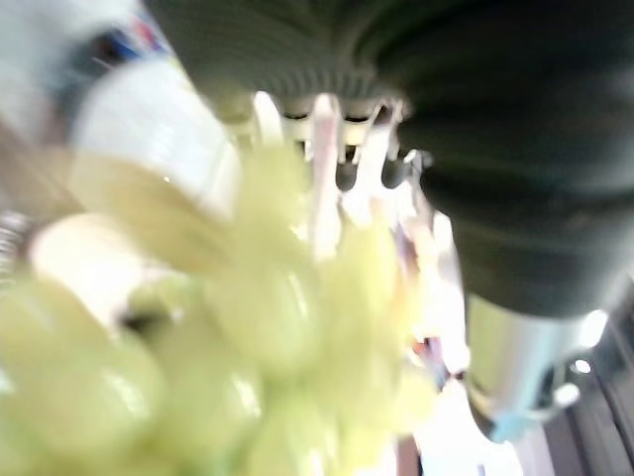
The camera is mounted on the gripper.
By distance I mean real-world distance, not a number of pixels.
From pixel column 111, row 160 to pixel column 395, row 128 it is 9.4 centimetres.
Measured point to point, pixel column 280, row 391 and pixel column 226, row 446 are 1.6 centimetres apart.
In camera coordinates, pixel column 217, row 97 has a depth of 9.7 centimetres.
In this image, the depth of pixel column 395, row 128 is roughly 7.2 centimetres.
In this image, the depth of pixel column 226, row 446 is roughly 6.6 centimetres.
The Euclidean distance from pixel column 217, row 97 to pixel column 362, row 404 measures 9.9 centimetres.
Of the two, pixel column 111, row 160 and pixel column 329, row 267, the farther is pixel column 111, row 160.
